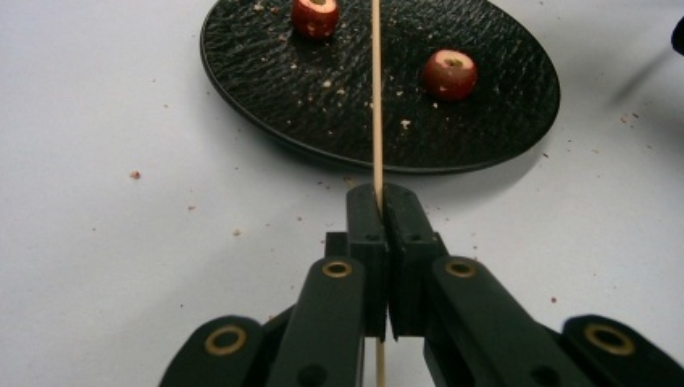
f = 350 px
**From the camera, how far is the spot at pixel x=552, y=173?
Options: 188 mm | 389 mm | 91 mm**
188 mm

**Depth estimate for the spot at pixel x=608, y=171, please.
Options: 195 mm | 113 mm**
195 mm

**How do the spot at pixel x=425, y=270 and the spot at pixel x=617, y=115 compare, which is closer to the camera?
Options: the spot at pixel x=425, y=270 | the spot at pixel x=617, y=115**
the spot at pixel x=425, y=270

**What's the camera depth reading for the spot at pixel x=49, y=20?
Options: 865 mm | 435 mm | 219 mm | 1722 mm**
219 mm

